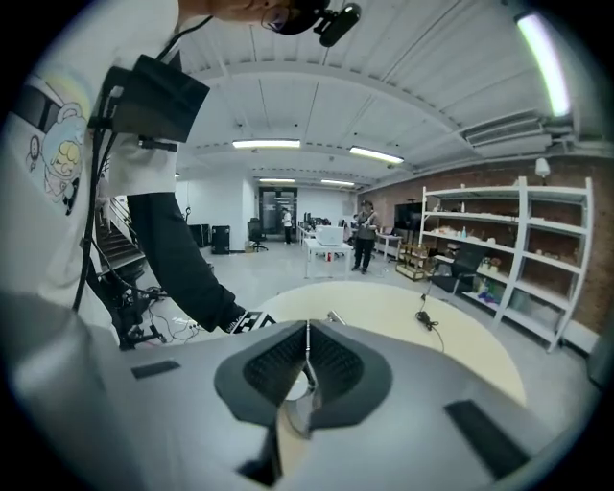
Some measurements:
### How far away does the surface at (282, 175) sit from the point where this was shot? (Unit: cm)
471 cm.

### From where this photo was taken, how far away is the surface at (301, 148)? (Unit: cm)
290 cm.

### Is the surface at (303, 275) or is the surface at (184, 310) the farther one from the camera?
The surface at (303, 275).

### is the surface at (287, 171) nearer to camera compared to the surface at (260, 288)
(Y/N)
N.

### What's the distance to the surface at (416, 318) from the camera position? (Unit: cm)
47 cm.

### Please compute the straight-line distance between the surface at (287, 171) and the surface at (303, 275). (Unit: cm)
379 cm.

